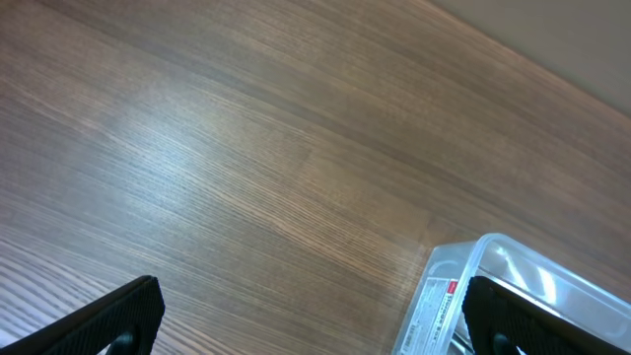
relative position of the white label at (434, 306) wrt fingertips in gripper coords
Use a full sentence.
For the tool tip to get to the white label at (434, 306), move it 4 in to the right, 7 in down and 6 in forward.
